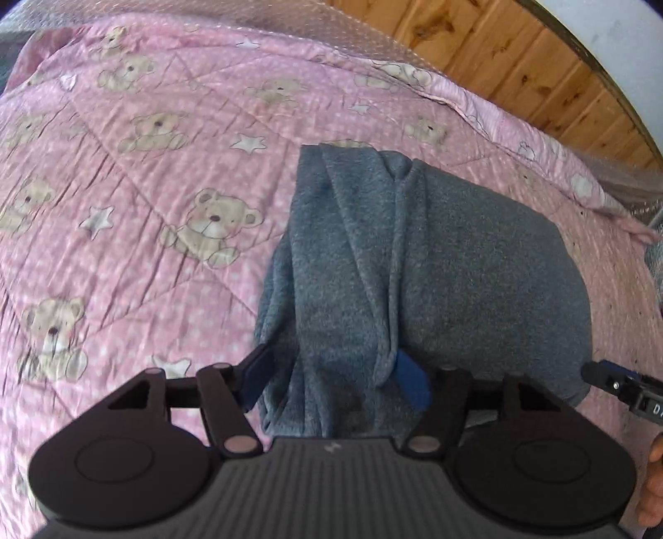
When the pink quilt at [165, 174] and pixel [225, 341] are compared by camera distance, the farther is the pink quilt at [165, 174].
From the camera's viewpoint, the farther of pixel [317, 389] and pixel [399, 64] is pixel [399, 64].
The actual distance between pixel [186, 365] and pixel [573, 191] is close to sixty-two centimetres.
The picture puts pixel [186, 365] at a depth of fifteen centimetres.
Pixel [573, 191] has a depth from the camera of forty-two centimetres.
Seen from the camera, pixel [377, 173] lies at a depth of nineteen centimetres.
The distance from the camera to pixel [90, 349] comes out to thirteen centimetres.
